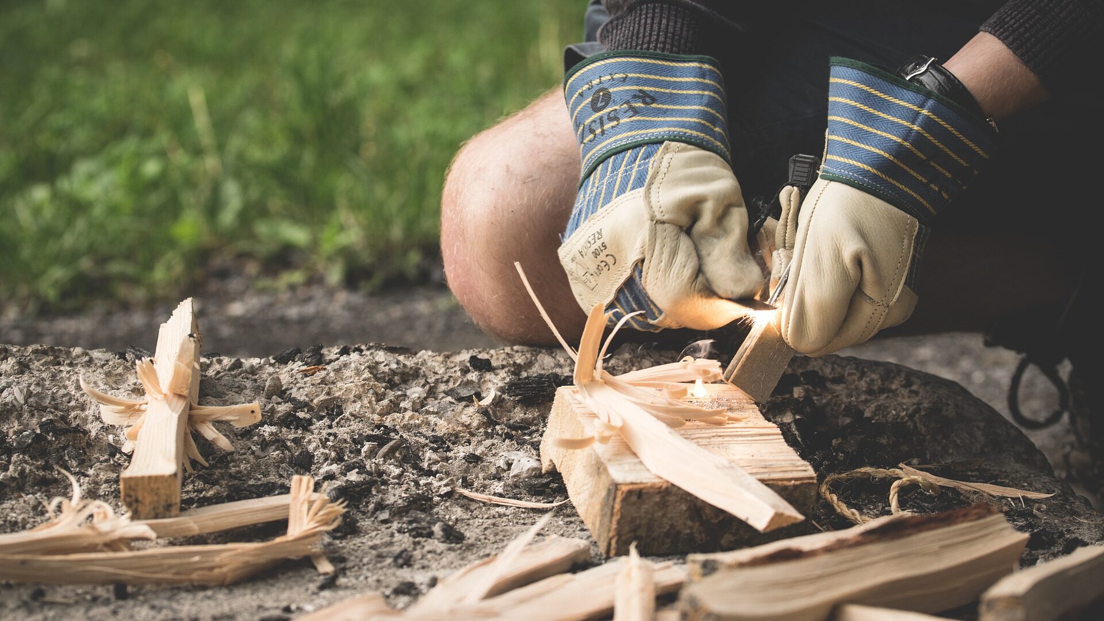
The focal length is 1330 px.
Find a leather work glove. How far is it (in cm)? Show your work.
Location: (877, 201)
Edges: (815, 353), (932, 62)
Span in the image = √((932 − 815)² + (353 − 62)²) = 314 px
True span ≈ 20.3 cm
Distance from the camera = focal length × true span ÷ span in the image = 1330 × 20.3 ÷ 314 = 86.0 cm
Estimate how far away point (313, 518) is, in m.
0.77
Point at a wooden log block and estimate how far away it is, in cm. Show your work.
Location: (656, 498)
Edges: (545, 470), (815, 483)
Span in the image = √((815 − 545)² + (483 − 470)²) = 270 px
True span ≈ 15.8 cm
Distance from the camera = focal length × true span ÷ span in the image = 1330 × 15.8 ÷ 270 = 77.8 cm
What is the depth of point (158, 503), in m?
0.75
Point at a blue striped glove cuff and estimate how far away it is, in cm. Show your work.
Location: (900, 140)
Edges: (829, 99), (973, 179)
Span in the image = √((973 − 829)² + (179 − 99)²) = 165 px
True span ≈ 10.6 cm
Distance from the camera = focal length × true span ÷ span in the image = 1330 × 10.6 ÷ 165 = 85.4 cm
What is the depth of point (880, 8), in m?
1.06
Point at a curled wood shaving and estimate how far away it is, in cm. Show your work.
Location: (658, 422)
Edges: (514, 265), (779, 526)
Span in the image = √((779 − 514)² + (526 − 265)²) = 372 px
True span ≈ 22.1 cm
Distance from the camera = focal length × true span ÷ span in the image = 1330 × 22.1 ÷ 372 = 79.0 cm
